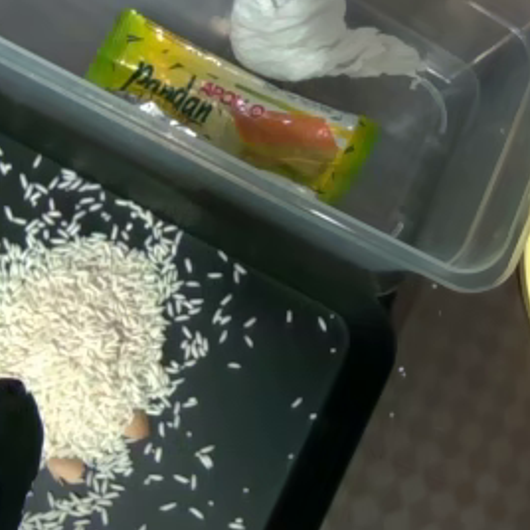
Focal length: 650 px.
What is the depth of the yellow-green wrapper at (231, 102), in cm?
30.7
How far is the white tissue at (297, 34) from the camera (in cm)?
32.5
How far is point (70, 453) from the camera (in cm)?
27.6
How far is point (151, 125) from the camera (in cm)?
22.2
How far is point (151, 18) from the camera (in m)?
0.323
